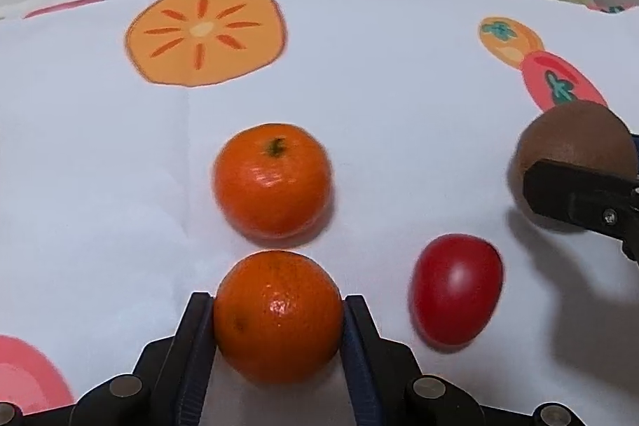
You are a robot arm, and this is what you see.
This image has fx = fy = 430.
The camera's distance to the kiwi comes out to 135 mm.
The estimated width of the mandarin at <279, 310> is 34 mm.
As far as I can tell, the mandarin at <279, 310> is 104 mm from the camera.
